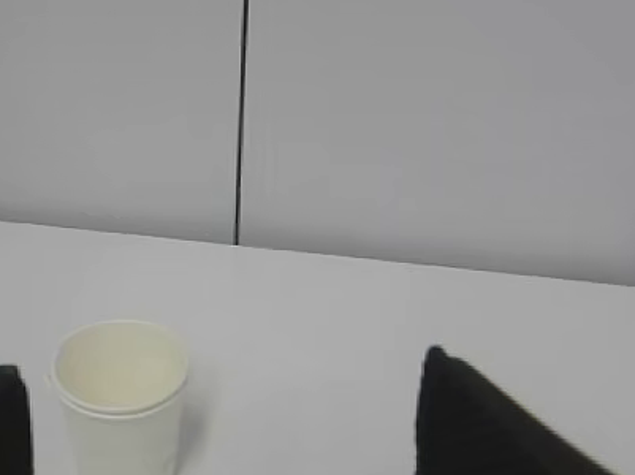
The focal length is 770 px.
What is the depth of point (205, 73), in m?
0.634
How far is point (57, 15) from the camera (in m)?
0.631
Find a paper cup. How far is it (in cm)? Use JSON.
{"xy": [117, 376], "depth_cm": 45.4}
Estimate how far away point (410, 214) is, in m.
0.670
